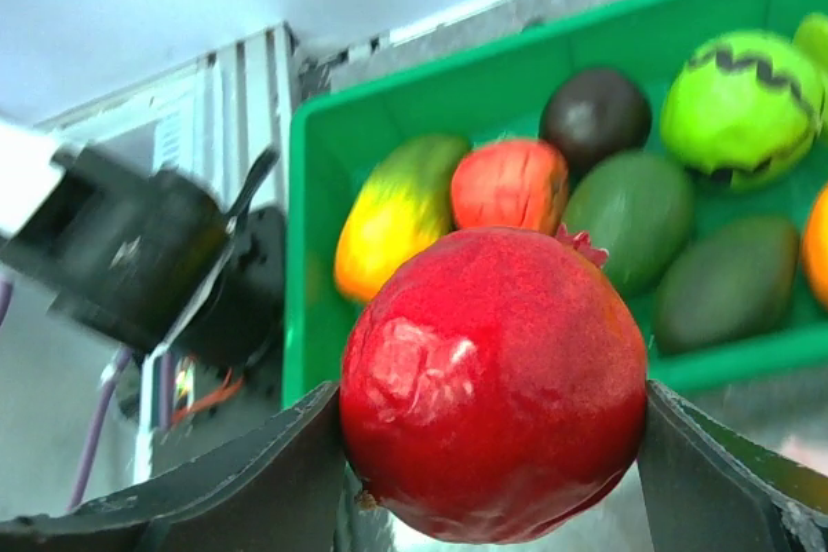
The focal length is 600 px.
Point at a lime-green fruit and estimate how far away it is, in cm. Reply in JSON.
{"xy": [743, 103], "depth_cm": 28.6}
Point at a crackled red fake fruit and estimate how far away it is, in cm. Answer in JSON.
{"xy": [495, 379], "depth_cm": 11.2}
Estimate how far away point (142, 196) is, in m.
0.271
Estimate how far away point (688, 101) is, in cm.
30.3
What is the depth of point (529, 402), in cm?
11.3
